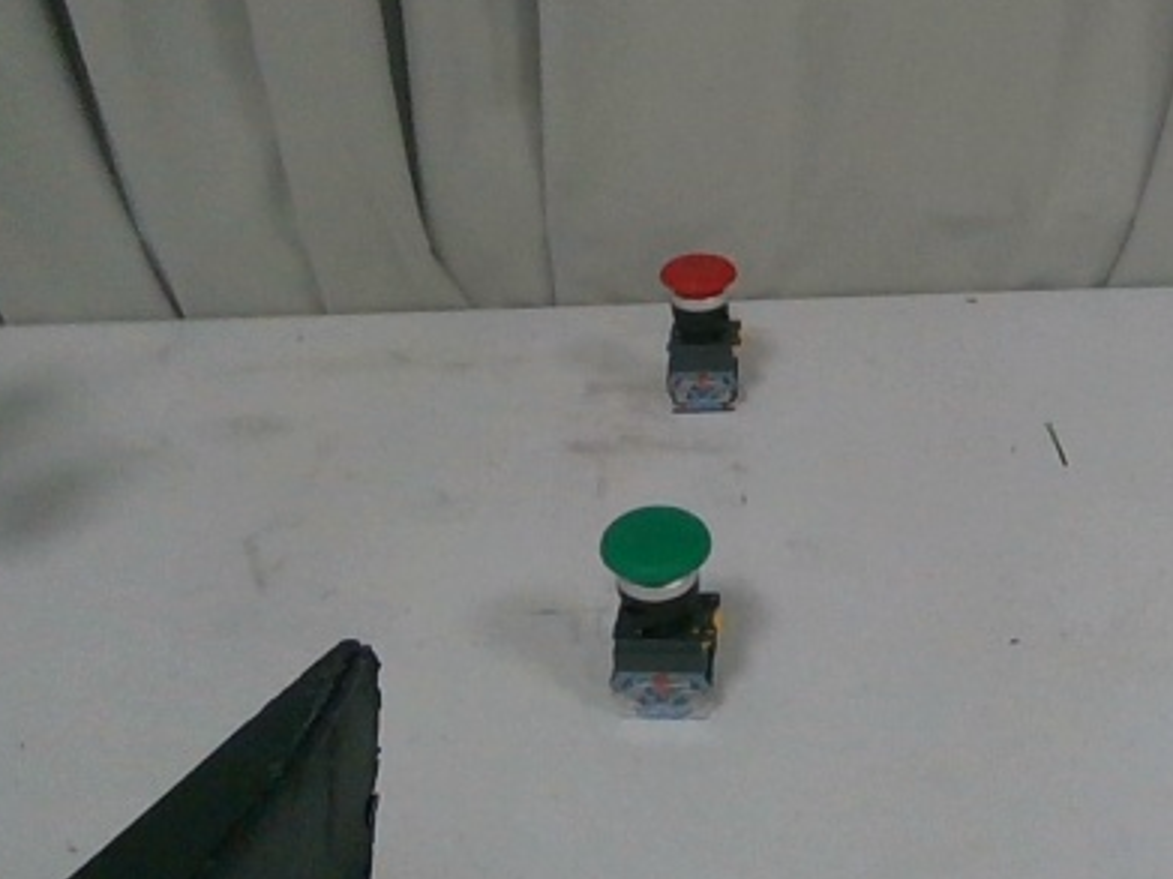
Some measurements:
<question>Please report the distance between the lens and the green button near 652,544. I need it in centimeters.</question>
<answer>41.7 cm.</answer>
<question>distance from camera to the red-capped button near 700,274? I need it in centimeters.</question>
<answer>58.9 cm.</answer>
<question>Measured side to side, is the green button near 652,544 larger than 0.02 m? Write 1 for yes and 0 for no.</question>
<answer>1</answer>
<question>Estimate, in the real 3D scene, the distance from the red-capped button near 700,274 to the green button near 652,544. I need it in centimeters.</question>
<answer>20.4 cm.</answer>
